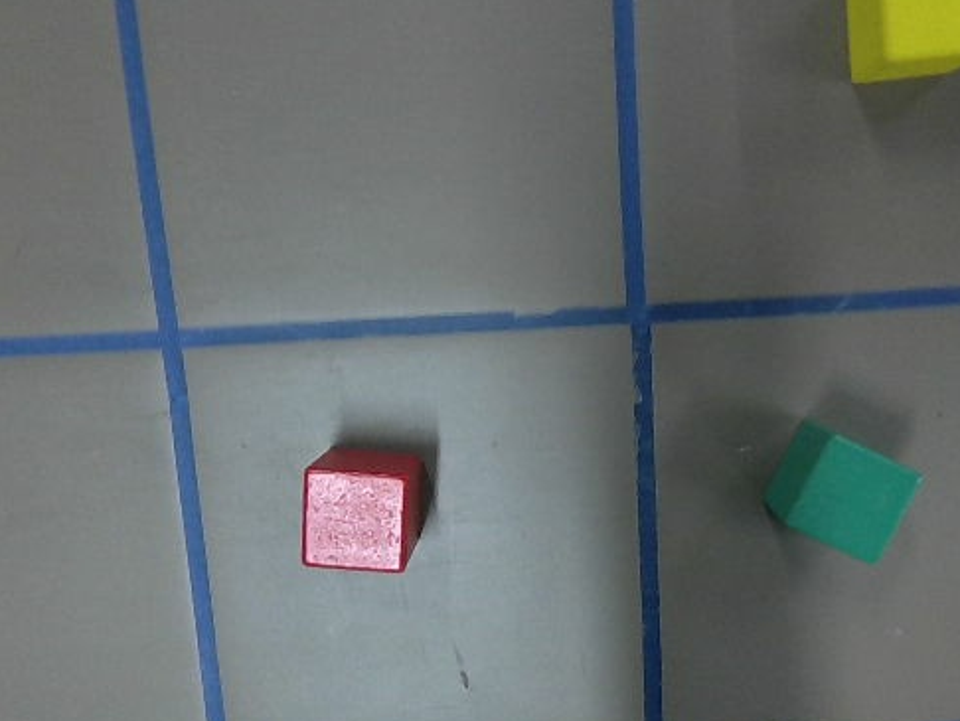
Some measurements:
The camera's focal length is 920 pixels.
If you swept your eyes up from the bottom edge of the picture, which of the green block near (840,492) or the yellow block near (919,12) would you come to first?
the green block
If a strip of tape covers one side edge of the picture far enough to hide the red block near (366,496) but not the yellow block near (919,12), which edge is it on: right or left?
left
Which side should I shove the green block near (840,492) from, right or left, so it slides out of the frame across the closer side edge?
left
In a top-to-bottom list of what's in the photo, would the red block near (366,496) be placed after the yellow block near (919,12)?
yes
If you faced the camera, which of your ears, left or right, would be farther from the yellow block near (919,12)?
right
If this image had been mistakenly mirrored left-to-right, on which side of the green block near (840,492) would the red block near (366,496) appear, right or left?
right
